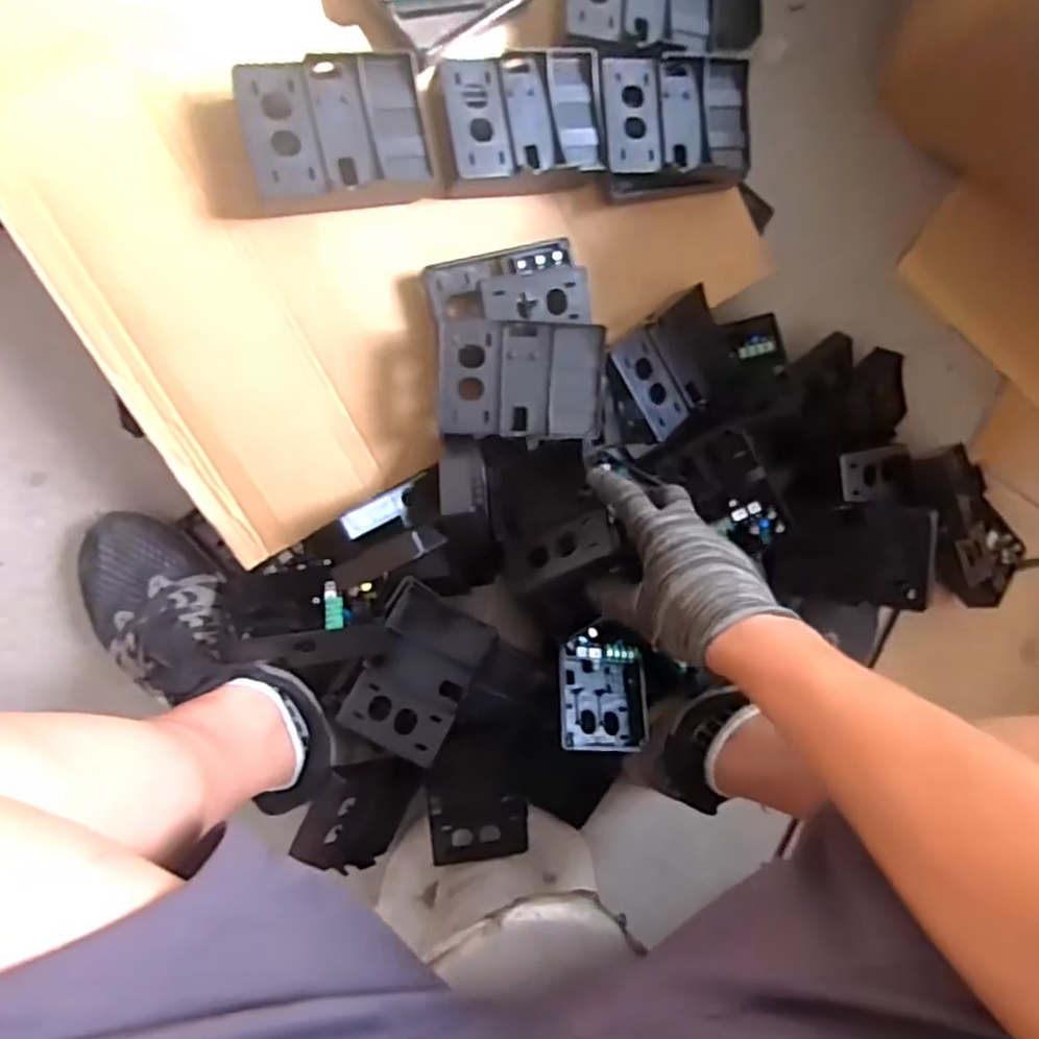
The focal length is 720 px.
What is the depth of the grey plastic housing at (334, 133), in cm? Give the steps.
Edge pixels: (241, 134), (426, 134)
Actual size ≈ 13.1 cm
Apparent size = 426 − 241 = 185 px
Depth = focal length × actual size ÷ apparent size = 720 × 13.1 ÷ 185 = 51.0 cm
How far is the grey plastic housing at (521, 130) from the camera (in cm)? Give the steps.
Edge pixels: (445, 119), (600, 119)
Actual size ≈ 11.7 cm
Apparent size = 600 − 445 = 155 px
Depth = focal length × actual size ÷ apparent size = 720 × 11.7 ÷ 155 = 54.3 cm
